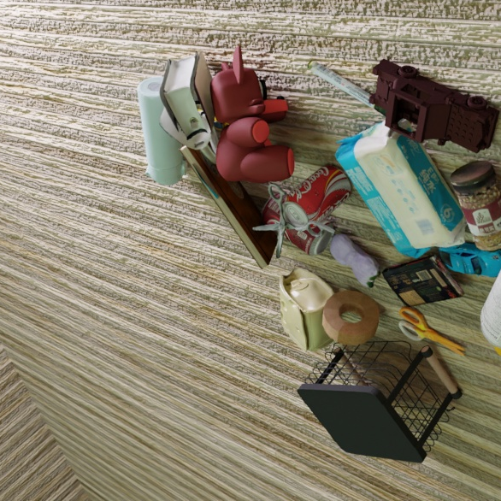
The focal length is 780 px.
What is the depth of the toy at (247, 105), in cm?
117.4
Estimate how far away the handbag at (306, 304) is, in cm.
140.1
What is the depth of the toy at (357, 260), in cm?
126.9
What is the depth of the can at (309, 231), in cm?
128.7
